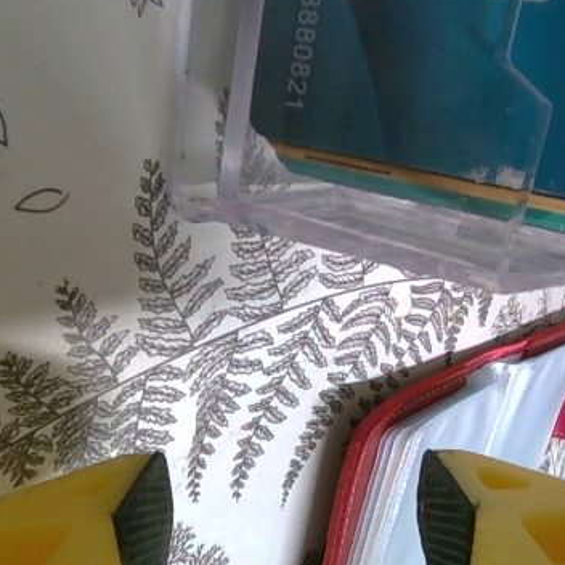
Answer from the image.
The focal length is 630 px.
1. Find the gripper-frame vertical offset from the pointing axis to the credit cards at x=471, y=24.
0.064 m up.
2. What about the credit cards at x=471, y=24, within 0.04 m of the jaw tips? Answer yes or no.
No.
